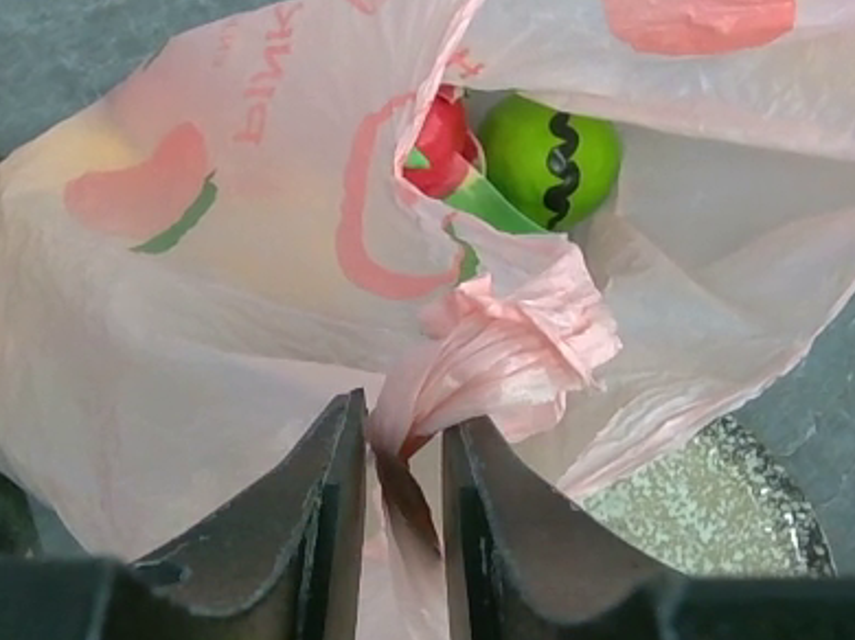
### Checking: how far is the green ball from my camera right now?
It's roughly 18.0 inches from the lens.

### Side of the bag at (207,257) with respect to the end effector: left or right?
Easy: left.

### If the gripper were to line up with the green ball, would it shift left or right?
Right, judging by the image.

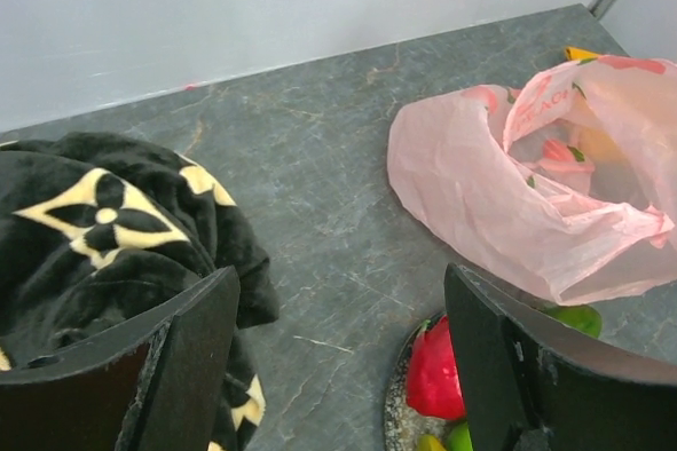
### Checking: how far is the red fruit at (432,384) from my camera right now?
It's roughly 16.2 inches from the lens.

### Side of the red fruit at (432,384) with respect to the end effector: left or right?
Easy: right.

### If the gripper were to line up with the black floral-patterned cloth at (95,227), would it shift left or right?
Left, judging by the image.

